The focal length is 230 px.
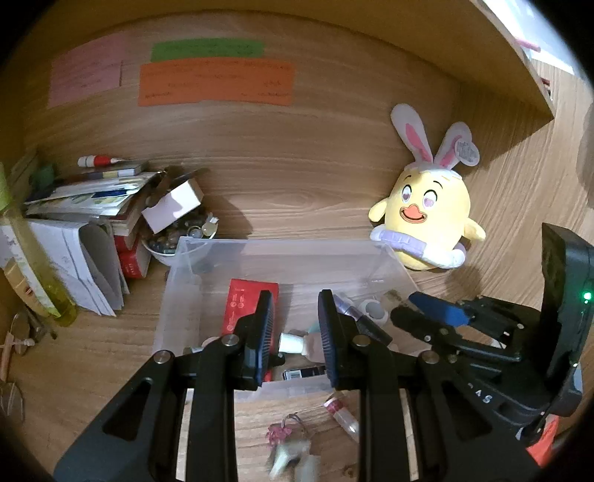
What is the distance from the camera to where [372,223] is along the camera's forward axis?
44.6cm

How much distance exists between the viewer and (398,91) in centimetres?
28.7

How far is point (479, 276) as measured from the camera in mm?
308

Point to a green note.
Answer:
[206, 50]

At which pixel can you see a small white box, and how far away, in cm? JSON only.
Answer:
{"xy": [173, 204], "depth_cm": 23.9}

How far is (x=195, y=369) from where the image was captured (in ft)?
0.216

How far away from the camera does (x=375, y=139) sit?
337 millimetres

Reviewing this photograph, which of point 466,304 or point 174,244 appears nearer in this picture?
point 466,304

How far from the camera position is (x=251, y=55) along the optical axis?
0.710 ft

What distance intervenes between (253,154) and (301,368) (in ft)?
0.923

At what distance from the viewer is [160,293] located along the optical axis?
253mm

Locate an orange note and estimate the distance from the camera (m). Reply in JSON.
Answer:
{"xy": [215, 83], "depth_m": 0.228}

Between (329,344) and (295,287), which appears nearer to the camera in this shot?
(329,344)

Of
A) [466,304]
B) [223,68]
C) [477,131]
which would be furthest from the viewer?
[477,131]

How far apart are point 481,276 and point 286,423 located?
0.383 meters

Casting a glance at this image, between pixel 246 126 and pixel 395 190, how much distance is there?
263 millimetres

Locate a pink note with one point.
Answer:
(87, 74)

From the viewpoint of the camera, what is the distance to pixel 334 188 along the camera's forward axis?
379 millimetres

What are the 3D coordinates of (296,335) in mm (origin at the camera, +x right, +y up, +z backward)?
(0, -99, -221)

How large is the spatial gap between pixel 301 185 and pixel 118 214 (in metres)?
0.267

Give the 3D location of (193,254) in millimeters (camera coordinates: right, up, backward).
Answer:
(-116, -16, -239)
